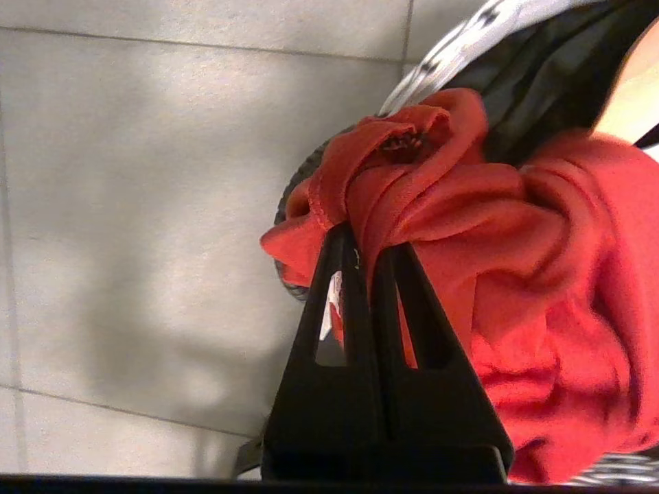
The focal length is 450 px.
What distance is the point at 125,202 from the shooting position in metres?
0.690

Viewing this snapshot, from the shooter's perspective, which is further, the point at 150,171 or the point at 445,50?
the point at 150,171

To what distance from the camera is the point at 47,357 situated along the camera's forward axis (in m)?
0.775

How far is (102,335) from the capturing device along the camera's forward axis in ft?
2.456

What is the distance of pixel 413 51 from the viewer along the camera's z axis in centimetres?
58.0

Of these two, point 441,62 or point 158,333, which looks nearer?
point 441,62

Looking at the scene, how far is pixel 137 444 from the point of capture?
784mm

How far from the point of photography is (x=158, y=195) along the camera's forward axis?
0.680 m

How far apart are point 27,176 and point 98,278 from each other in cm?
19.5

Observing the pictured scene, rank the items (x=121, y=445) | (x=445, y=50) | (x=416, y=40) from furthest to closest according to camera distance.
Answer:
1. (x=121, y=445)
2. (x=416, y=40)
3. (x=445, y=50)

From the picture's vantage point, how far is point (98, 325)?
2.445 ft

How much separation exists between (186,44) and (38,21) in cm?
23.3

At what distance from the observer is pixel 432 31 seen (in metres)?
0.570

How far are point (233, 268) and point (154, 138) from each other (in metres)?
0.226

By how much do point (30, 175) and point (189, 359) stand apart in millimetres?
390

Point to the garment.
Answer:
[544,288]

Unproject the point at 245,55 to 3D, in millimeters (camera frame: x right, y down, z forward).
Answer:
(-117, -265, 613)

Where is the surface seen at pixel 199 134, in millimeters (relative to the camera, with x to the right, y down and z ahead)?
(-191, -165, 648)
